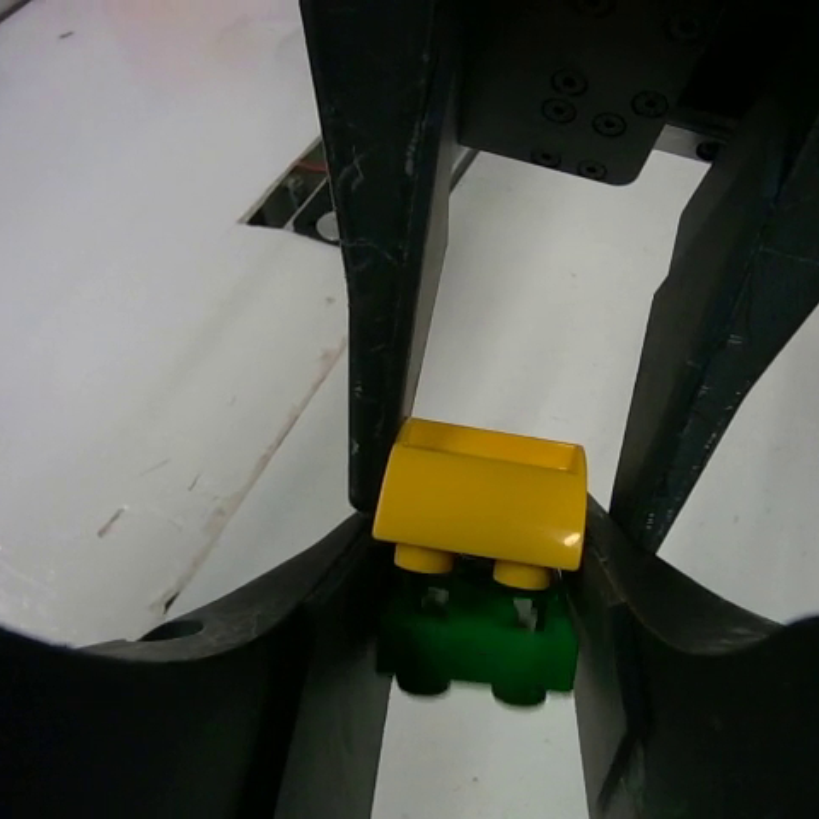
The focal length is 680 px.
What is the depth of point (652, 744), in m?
0.06
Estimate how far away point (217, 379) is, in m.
0.42
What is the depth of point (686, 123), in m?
0.13
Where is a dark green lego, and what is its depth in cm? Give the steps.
Location: (456, 627)
Edge pixels: (474, 682), (486, 575)
Apparent size = √((486 − 474)² + (682 − 575)²) = 108 px
True size ≈ 1.7 cm
Depth = focal length × true size ÷ apparent size = 680 × 1.7 ÷ 108 = 10.7 cm
